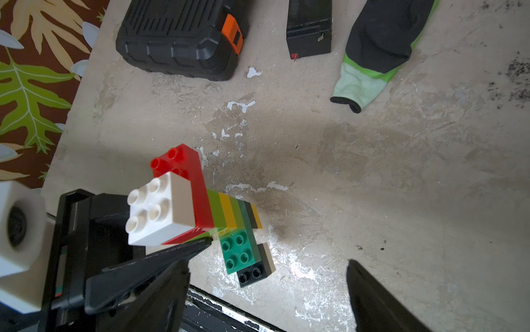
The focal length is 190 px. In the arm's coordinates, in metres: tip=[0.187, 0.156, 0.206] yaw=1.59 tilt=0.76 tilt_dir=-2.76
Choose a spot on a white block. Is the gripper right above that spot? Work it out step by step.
White block: at (161, 202)
Spot straight below the gripper: (306, 234)
Offset right in the image ≈ -0.060 m
Offset up in the image ≈ 0.032 m
Image right, in the arm's axes = (cos(yaw), sin(yaw)) = (cos(1.59), sin(1.59)) = (-0.019, 1.000)
Image up, in the arm's axes = (-sin(yaw), cos(yaw)) = (-1.000, -0.019)
Move = offset right × image right + offset up × image up = -0.060 × (-0.019, 1.000) + 0.032 × (-1.000, -0.019) = (-0.031, -0.061) m
New position = tip + move = (0.187, 0.156) + (-0.031, -0.061) = (0.156, 0.095) m
Length of the move = √((-0.031)² + (-0.061)²) = 0.068 m
Lined up (within 0.02 m)? 0.068 ≥ 0.02, so no
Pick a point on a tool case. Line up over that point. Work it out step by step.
Tool case: at (183, 37)
Spot straight below the gripper: (306, 234)
Offset right in the image ≈ -0.192 m
Offset up in the image ≈ 0.309 m
Image right, in the arm's axes = (cos(yaw), sin(yaw)) = (cos(1.59), sin(1.59)) = (-0.019, 1.000)
Image up, in the arm's axes = (-sin(yaw), cos(yaw)) = (-1.000, -0.019)
Move = offset right × image right + offset up × image up = -0.192 × (-0.019, 1.000) + 0.309 × (-1.000, -0.019) = (-0.305, -0.198) m
New position = tip + move = (0.187, 0.156) + (-0.305, -0.198) = (-0.118, -0.042) m
Length of the move = √((-0.305)² + (-0.198)²) = 0.364 m
Lined up before moving (within 0.02 m)? 0.364 ≥ 0.02, so no
